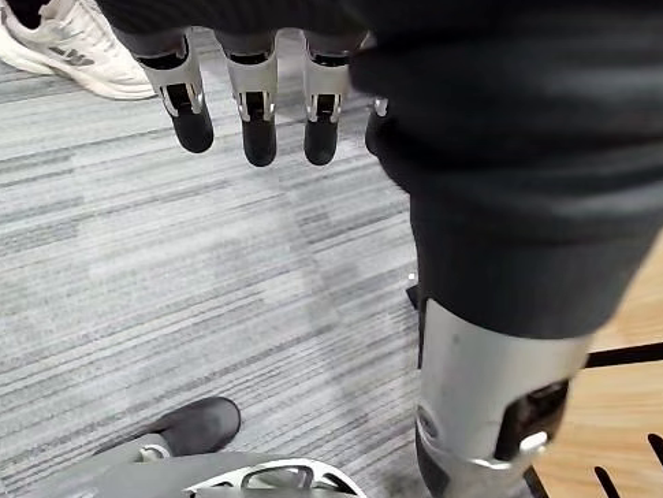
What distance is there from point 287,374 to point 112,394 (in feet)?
0.76

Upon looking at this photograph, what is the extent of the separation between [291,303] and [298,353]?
2.99 inches

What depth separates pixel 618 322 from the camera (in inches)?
17.42

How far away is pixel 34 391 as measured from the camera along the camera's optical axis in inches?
19.21

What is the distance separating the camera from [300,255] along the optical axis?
2.154ft

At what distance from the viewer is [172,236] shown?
0.61 m

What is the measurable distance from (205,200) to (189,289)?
5.75 inches

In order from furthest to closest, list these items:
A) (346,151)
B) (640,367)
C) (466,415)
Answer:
(346,151) > (640,367) > (466,415)

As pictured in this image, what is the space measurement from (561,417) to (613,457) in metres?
0.50

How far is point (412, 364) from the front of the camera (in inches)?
25.59

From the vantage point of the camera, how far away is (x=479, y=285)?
0.07 meters

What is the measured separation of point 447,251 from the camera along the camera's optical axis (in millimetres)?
71

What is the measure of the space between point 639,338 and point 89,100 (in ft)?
2.60

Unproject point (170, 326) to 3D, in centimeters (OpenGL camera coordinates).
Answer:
(-22.6, -10.8, -56.2)

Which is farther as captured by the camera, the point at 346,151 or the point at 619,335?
the point at 346,151

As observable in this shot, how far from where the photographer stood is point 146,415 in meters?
0.52

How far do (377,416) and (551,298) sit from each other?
0.59 metres

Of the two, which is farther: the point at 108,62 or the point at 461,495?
the point at 108,62

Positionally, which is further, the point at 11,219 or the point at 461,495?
the point at 11,219

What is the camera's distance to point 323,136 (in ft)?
0.61

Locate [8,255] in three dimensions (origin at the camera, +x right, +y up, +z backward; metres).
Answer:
(-0.439, -0.008, -0.534)

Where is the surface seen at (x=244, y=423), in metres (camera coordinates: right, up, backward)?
(-0.119, -0.237, -0.550)

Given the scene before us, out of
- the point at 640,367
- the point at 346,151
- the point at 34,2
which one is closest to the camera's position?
the point at 640,367
